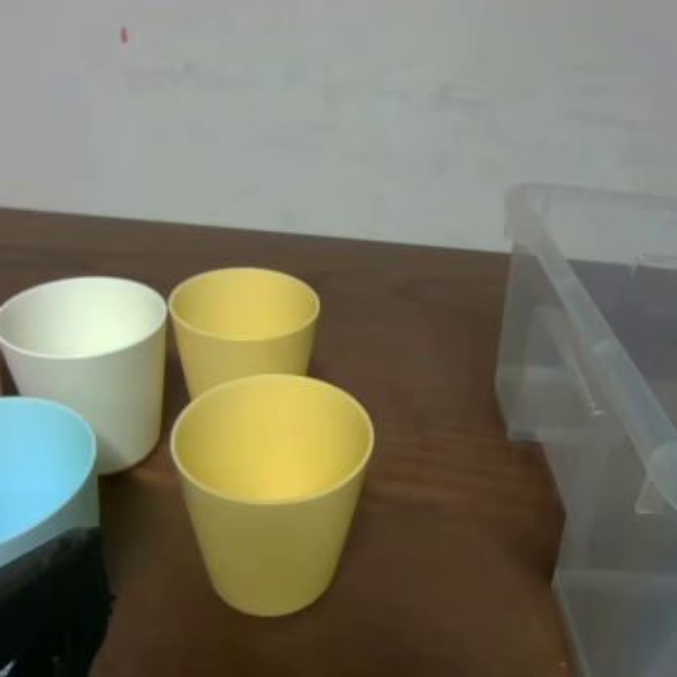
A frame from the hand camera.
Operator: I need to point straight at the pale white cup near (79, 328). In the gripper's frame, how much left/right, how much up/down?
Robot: Aligning the claw with the pale white cup near (79, 328) in the gripper's own frame takes 164 mm to the left and 65 mm down.
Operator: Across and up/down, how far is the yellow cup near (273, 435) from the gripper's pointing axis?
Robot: The alignment correction needed for the yellow cup near (273, 435) in the end effector's frame is 51 mm to the left and 86 mm down.
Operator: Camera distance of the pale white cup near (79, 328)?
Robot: The pale white cup near (79, 328) has a depth from the camera of 325 mm.
